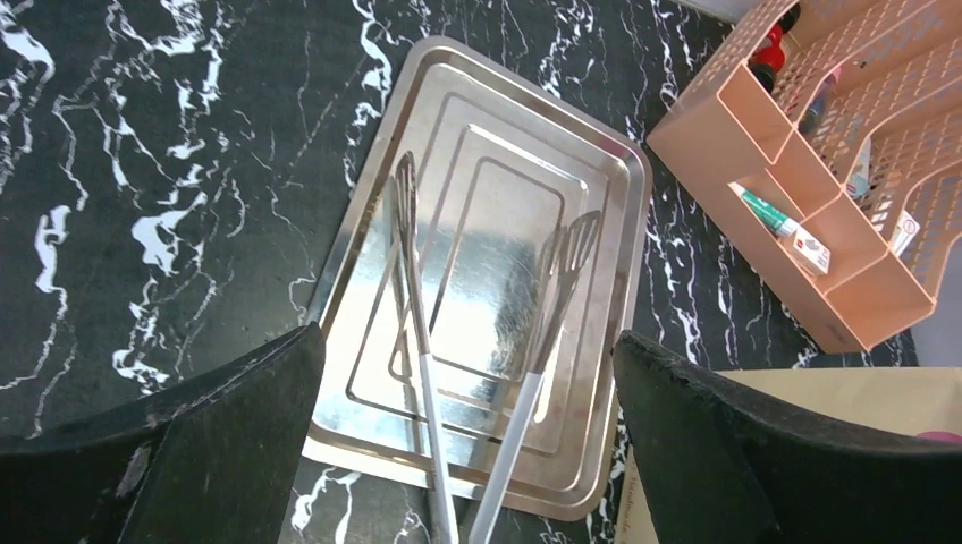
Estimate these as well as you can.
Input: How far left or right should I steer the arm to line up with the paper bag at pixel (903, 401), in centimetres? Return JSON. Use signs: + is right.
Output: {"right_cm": 22.9}
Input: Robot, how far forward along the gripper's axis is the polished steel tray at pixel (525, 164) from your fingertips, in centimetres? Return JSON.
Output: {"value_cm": 27.2}
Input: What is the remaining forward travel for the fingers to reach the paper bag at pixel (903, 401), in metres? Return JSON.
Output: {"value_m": 0.033}
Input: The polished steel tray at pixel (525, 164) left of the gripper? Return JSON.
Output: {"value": false}
